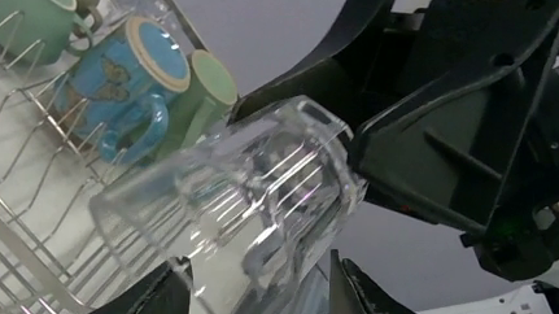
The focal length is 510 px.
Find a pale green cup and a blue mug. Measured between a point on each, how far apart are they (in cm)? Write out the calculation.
Pale green cup: at (212, 95), depth: about 54.9 cm
Blue mug: at (119, 88), depth: about 47.4 cm
Difference in the image plane: about 7.7 cm
Depth difference = 54.9 - 47.4 = 7.5 cm
Straight-line distance = sqrt(difference in the image plane^2 + depth difference^2) = sqrt(7.7^2 + 7.5^2) = 10.7 cm
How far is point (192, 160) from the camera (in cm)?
14.4
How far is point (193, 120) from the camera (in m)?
0.554
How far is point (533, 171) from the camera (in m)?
0.292
